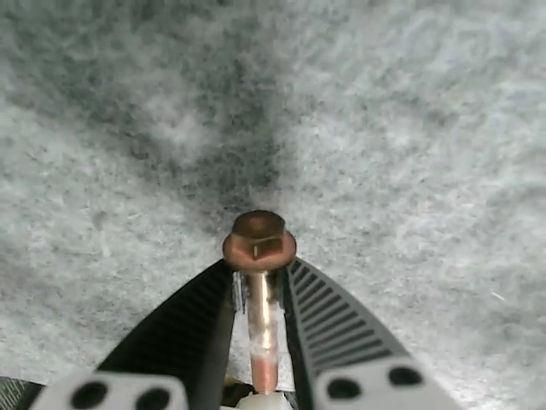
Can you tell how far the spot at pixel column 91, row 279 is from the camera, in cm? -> 17.3cm.
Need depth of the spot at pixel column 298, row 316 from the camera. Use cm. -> 9.6cm from the camera.
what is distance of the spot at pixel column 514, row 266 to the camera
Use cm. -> Around 13.5cm.
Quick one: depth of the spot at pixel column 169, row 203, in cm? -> Depth: 13.3cm.
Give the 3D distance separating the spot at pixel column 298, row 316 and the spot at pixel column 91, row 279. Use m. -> I get 0.117m.
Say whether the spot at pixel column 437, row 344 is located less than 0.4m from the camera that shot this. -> yes
